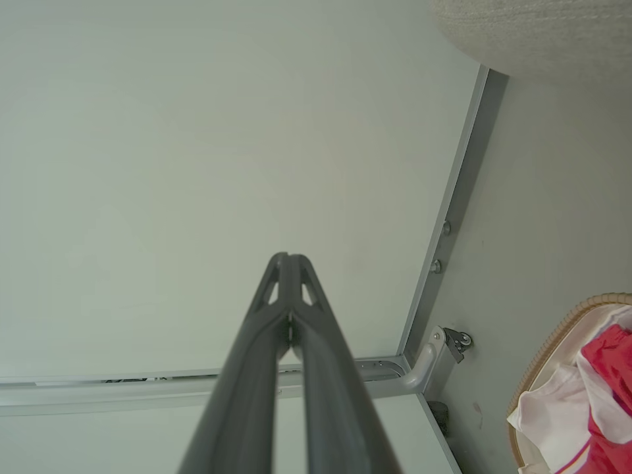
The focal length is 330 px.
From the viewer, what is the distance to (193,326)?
78.6cm

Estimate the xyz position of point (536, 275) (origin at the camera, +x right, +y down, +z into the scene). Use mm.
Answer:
(384, 67, 602)

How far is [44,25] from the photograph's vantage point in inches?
17.28

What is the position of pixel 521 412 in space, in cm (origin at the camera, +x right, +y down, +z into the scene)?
(26.4, 22.6, 43.8)

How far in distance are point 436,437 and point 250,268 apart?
56.7cm

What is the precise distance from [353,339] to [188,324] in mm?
444

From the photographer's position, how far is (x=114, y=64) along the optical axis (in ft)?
1.60

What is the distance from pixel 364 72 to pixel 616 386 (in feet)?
1.76

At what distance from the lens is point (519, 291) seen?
63.9 cm

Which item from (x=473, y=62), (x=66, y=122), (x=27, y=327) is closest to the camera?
(x=66, y=122)

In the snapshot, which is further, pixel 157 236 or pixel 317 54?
pixel 157 236

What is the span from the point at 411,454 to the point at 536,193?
23.06 inches

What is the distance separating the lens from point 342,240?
74.3 cm

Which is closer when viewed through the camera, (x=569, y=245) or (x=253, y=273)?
(x=569, y=245)

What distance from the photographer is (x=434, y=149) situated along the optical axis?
672 millimetres

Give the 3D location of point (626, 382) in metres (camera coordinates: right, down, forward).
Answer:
(0.264, 0.124, 0.291)

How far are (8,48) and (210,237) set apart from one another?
46.5 cm

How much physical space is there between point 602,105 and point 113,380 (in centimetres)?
117.8

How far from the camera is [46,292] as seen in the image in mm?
655

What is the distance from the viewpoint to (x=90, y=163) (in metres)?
0.55

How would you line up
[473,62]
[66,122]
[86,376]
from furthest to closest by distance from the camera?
[86,376] → [473,62] → [66,122]

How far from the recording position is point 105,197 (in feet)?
1.91

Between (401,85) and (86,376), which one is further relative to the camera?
(86,376)
